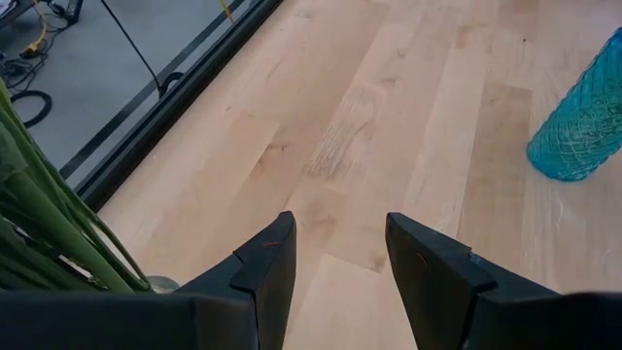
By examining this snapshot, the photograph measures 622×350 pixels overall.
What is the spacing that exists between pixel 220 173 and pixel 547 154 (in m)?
0.293

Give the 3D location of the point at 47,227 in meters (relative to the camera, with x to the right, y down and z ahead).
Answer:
(-0.092, 0.017, 0.108)

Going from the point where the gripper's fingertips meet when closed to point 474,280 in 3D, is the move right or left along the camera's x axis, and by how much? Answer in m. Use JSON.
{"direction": "right", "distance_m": 0.022}

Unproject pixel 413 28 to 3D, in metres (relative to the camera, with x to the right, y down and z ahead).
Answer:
(0.134, -0.200, 0.418)

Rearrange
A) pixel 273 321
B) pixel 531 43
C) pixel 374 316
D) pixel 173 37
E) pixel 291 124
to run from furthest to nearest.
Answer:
pixel 173 37
pixel 531 43
pixel 291 124
pixel 374 316
pixel 273 321

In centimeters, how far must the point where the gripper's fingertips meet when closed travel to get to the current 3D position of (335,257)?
14.9

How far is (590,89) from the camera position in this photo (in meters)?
0.222

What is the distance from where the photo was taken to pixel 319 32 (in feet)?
1.405

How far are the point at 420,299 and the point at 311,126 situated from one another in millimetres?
266

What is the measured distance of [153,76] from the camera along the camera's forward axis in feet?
6.148

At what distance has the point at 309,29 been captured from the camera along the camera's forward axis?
1.420 ft

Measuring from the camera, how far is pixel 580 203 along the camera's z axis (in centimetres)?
26.3

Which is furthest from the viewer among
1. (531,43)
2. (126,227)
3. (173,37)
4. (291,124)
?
(173,37)

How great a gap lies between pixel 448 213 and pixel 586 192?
4.78 inches

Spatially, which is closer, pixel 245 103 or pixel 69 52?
pixel 245 103

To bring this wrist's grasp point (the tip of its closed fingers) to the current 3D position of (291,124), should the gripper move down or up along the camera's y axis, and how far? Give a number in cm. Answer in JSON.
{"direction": "up", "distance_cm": 7.5}

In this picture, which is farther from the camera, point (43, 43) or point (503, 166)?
point (43, 43)

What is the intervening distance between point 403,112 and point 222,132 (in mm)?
195

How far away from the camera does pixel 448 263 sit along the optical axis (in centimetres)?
6.8

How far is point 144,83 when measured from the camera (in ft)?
6.079

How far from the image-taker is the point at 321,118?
1.107 ft

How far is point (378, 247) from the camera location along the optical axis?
25.4 cm

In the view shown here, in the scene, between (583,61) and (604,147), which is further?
(583,61)

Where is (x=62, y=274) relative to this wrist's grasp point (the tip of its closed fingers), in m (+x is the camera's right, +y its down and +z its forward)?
(-0.100, 0.015, 0.002)

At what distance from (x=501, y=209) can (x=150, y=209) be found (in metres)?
0.310

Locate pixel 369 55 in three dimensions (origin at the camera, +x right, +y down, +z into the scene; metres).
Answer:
(0.070, -0.153, 0.392)

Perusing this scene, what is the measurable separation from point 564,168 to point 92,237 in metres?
0.329
